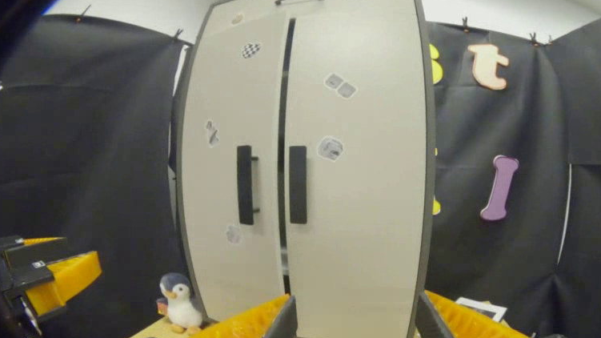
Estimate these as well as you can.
<question>between the point at (358,214) and the point at (182,34) which is further from camera</question>
<answer>the point at (182,34)</answer>
<question>Work out how far the point at (153,253) is from the camera's viewpoint.</question>
<answer>957 millimeters</answer>
<question>How far away does the point at (541,86) sit from the point where this was shot?</question>
<answer>696 millimeters</answer>
<question>how far between the point at (429,171) and the point at (358,214)</question>
<answer>147 millimeters</answer>
<question>Figure out whether the point at (466,273) or the point at (429,171) is nearer the camera.</question>
<answer>the point at (429,171)</answer>
<question>At what distance from the camera does the point at (311,88) appear?</question>
<answer>429 millimeters</answer>
